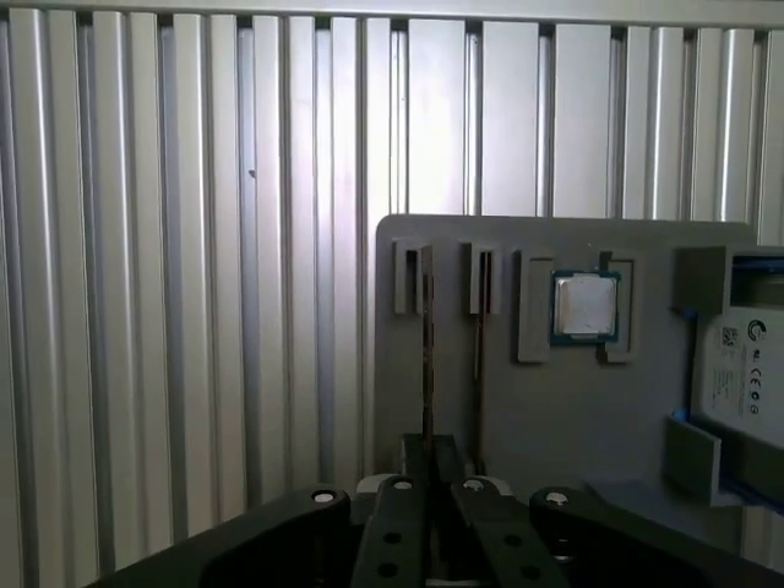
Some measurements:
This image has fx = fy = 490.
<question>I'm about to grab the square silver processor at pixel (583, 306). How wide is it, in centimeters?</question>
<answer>3.2</answer>
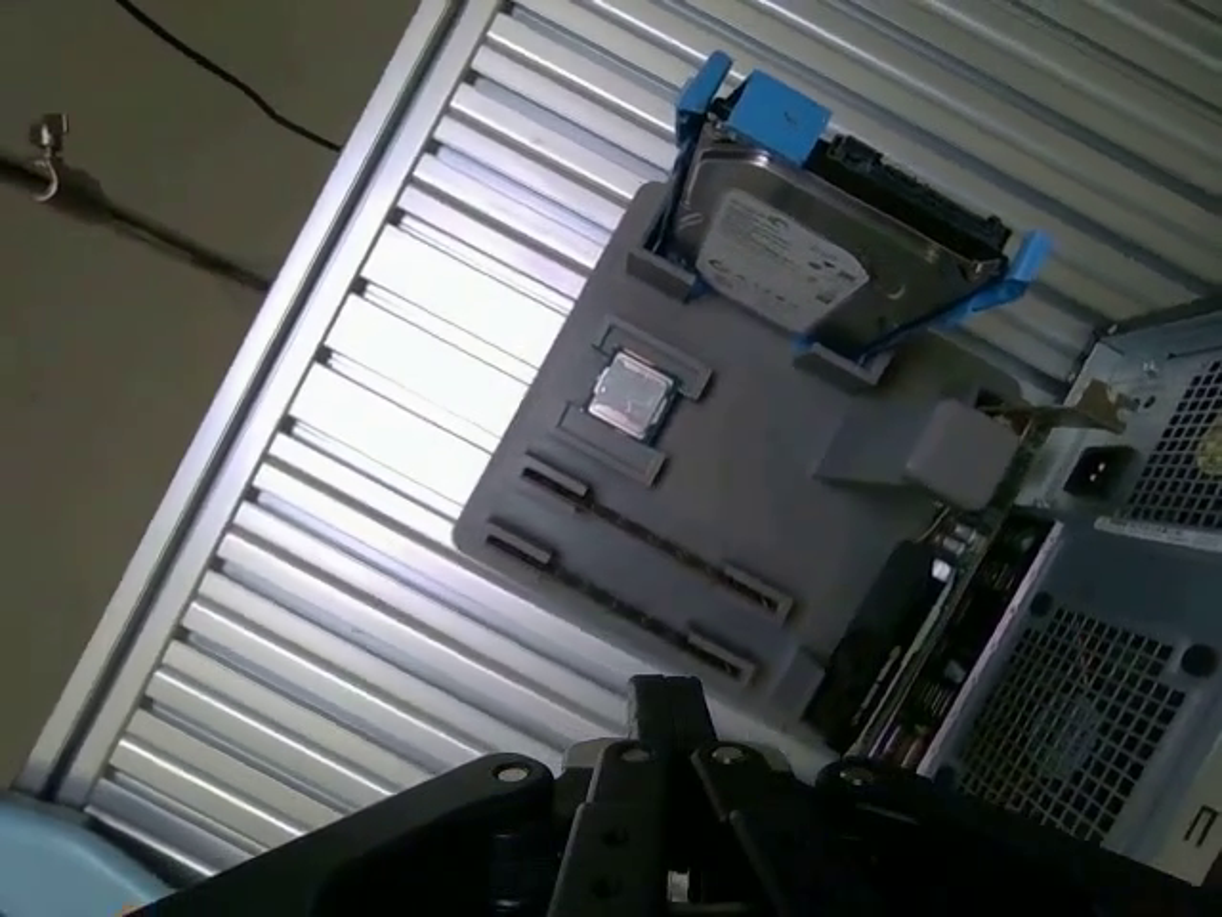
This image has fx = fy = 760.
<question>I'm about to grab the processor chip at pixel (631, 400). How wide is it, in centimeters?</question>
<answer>3.3</answer>
